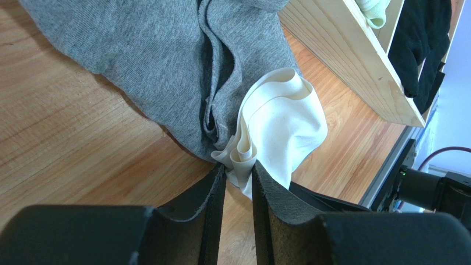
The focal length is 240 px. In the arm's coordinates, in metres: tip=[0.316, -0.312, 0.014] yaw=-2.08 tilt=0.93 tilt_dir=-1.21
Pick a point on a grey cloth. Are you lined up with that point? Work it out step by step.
Grey cloth: pixel (184, 52)
Spot straight below the gripper: (228, 161)
Offset right in the image ≈ -0.034 m
Offset up in the image ≈ 0.065 m
Image right, in the arm's axes = (cos(yaw), sin(yaw)) = (cos(-2.08), sin(-2.08)) = (-0.487, -0.873)
Image up, in the arm's axes = (-sin(yaw), cos(yaw)) = (0.873, -0.487)
Move = offset right * image right + offset up * image up = -0.034 * (-0.487, -0.873) + 0.065 * (0.873, -0.487) = (0.073, -0.002) m
New position = tip + move = (0.316, -0.312) + (0.073, -0.002) = (0.389, -0.314) m
Length of the move = sqrt(0.073^2 + (-0.002)^2) = 0.073 m
Lined up (within 0.02 m)? 0.073 >= 0.02, so no
